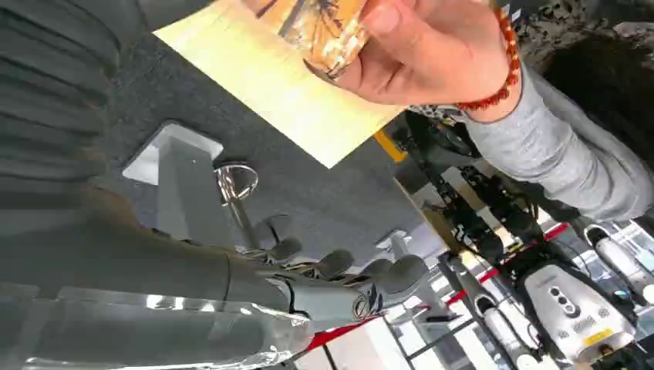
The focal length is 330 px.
[request] Of the spot at (128, 82) and the spot at (495, 300), which sits deeper in the scene?
[reply] the spot at (495, 300)
[request] How far is the spot at (227, 158) from me, looking through this camera?
[reply] 1.55 m
[request] Please estimate how far the spot at (128, 82) lies from the spot at (227, 158).
[reply] 0.56 m
[request] Kindly provide the distance between the spot at (229, 21) and the spot at (495, 300).
[reply] 1.72 m
[request] nearer the camera? the spot at (229, 21) or the spot at (279, 173)
[reply] the spot at (229, 21)
[request] What depth would a depth sensor at the camera report for the spot at (119, 166)?
[reply] 1.30 m
